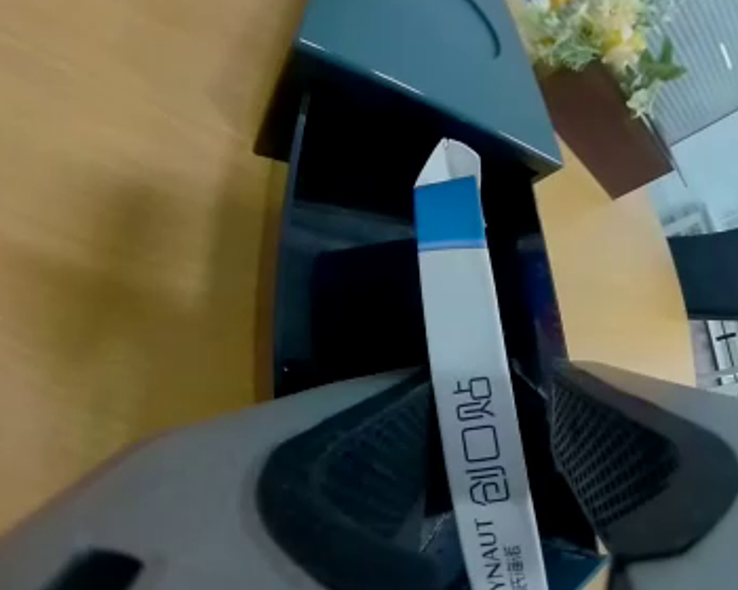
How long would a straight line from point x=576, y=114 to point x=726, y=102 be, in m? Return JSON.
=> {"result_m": 0.922}
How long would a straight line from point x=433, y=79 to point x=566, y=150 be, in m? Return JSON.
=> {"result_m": 0.282}
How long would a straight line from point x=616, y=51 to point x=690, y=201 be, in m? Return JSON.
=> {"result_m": 1.476}
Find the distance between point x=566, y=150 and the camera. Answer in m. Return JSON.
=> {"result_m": 0.294}
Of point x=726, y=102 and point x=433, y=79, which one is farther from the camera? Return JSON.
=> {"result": "point x=726, y=102"}
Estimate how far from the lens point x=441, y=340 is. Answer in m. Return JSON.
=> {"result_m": 0.102}
